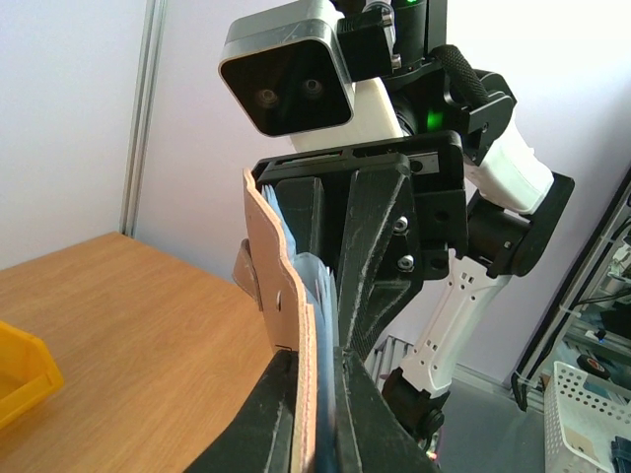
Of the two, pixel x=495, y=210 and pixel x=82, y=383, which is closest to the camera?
Pixel x=495, y=210

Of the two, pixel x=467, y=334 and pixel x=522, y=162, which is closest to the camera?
Pixel x=522, y=162

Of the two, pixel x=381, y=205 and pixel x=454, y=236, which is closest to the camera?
Pixel x=381, y=205

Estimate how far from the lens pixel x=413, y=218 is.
16.3 cm

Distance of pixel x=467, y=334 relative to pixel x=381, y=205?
42.1 cm

